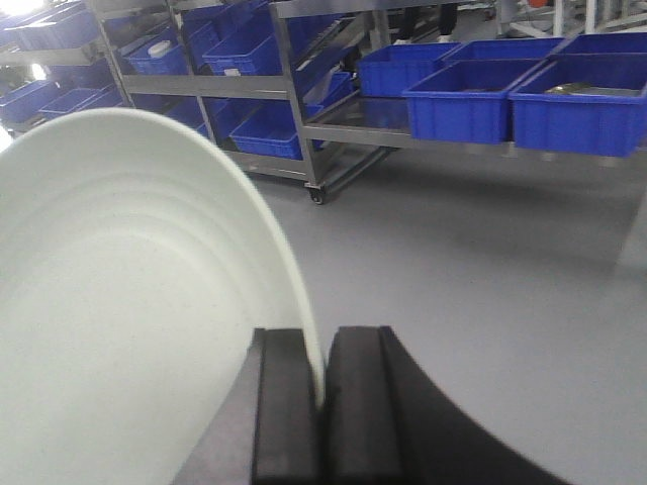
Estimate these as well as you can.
1. What distance is the point at <477, 149> from the camera at (m)? Digits only.
1.61
2. How far off is the point at <141, 83> from whoever took this picture (m)? Digits only.
2.79
3. Is the point at <501, 213> less than 1m from the camera?
no
4. i need the depth for the point at <460, 68>
(in m) Digits only.
1.85
